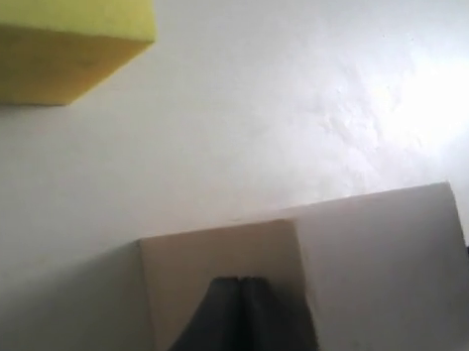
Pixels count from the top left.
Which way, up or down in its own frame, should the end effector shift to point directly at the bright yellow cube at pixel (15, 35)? up
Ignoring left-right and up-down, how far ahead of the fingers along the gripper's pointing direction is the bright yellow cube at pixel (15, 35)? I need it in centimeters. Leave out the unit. 0.6
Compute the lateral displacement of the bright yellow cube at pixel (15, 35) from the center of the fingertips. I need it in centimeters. left by 4.8
